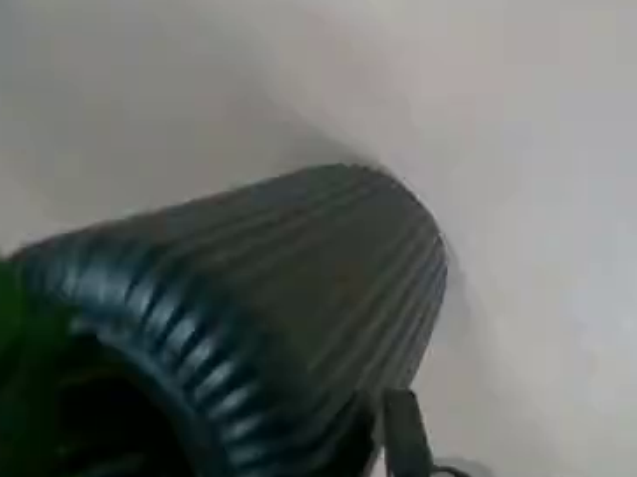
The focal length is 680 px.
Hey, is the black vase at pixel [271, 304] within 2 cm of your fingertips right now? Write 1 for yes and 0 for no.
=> 0
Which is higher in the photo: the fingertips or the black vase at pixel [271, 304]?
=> the black vase at pixel [271, 304]
